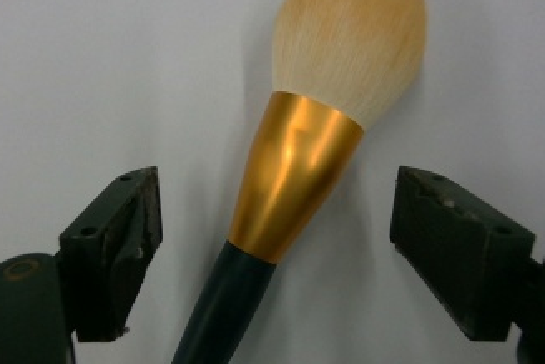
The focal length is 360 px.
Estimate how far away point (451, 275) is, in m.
0.076
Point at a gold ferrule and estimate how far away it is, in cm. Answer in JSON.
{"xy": [306, 138], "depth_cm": 11.1}
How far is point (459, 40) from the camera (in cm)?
13.5
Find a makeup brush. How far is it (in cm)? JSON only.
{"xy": [351, 20], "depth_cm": 11.0}
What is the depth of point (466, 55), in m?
0.134
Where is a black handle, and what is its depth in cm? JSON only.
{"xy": [240, 276], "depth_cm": 10.3}
